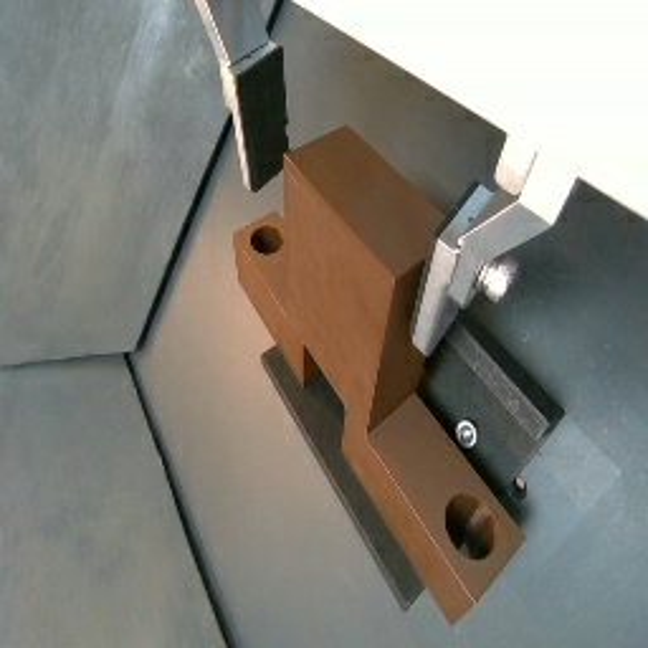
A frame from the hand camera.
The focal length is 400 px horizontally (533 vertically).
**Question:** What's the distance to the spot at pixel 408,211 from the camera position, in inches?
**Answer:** 5.3 inches

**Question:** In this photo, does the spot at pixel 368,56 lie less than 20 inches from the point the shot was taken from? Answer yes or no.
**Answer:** yes

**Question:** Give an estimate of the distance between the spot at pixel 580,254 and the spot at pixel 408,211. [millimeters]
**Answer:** 87 millimeters

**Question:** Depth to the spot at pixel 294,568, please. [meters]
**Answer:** 0.247 meters

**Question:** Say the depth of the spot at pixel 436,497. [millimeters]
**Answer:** 155 millimeters

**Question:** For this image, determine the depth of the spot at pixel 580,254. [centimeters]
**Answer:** 16.7 centimeters

